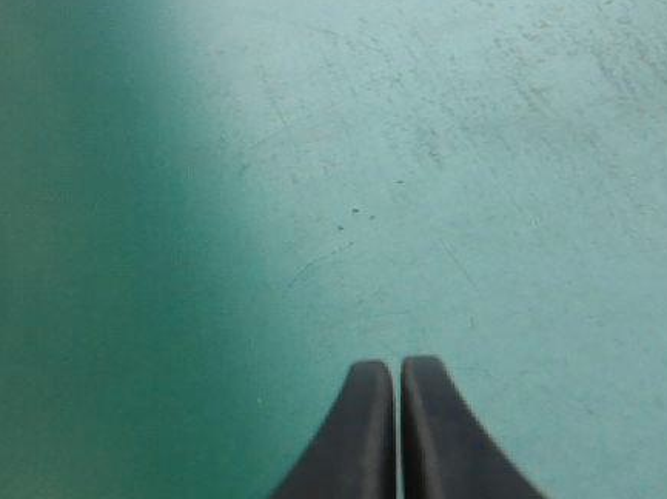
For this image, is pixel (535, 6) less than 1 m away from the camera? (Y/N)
Y.
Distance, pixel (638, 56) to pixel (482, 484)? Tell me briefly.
About 0.410 m.
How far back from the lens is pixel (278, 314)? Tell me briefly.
Around 0.343 m.
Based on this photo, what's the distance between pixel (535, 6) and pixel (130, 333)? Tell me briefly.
It comes to 0.326 m.
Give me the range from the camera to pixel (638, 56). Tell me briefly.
The depth is 0.432 m.
